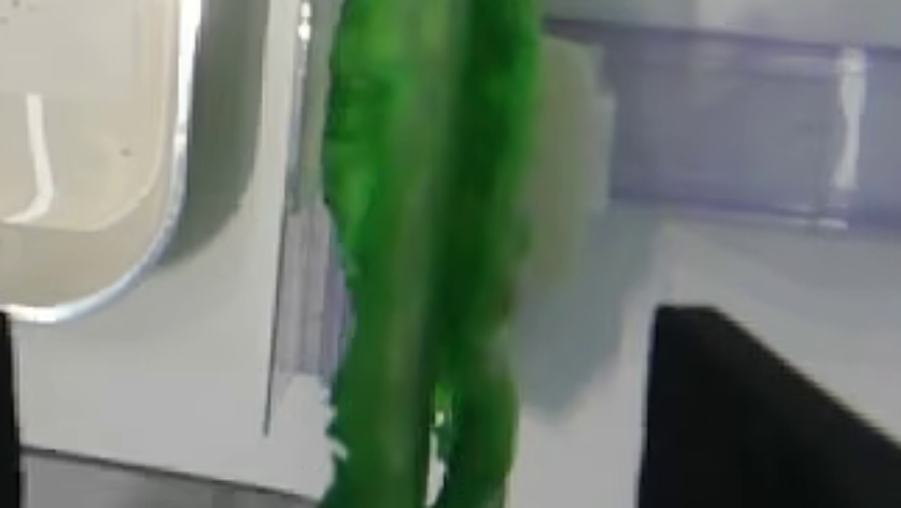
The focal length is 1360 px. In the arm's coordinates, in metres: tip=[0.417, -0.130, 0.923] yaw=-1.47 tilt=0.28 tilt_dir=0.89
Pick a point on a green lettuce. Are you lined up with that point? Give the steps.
Green lettuce: pixel (433, 135)
Spot straight below the gripper: (359, 331)
Gap right in the picture ≈ 0.006 m
Gap up in the picture ≈ 0.019 m
Picture right, in the arm's axes = (cos(yaw), sin(yaw)) = (cos(-1.47), sin(-1.47)) = (0.101, -0.995)
Picture up, in the arm's axes = (-sin(yaw), cos(yaw)) = (0.995, 0.101)
Move = gap right × picture right + gap up × picture up = 0.006 × (0.101, -0.995) + 0.019 × (0.995, 0.101) = (0.020, -0.004) m
New position = tip + move = (0.417, -0.130) + (0.020, -0.004) = (0.437, -0.134) m
Distance to move = √(0.020² + (-0.004)²) = 0.02040 m
Lined up (within 0.02 m)? 0.02040 ≥ 0.02, so no
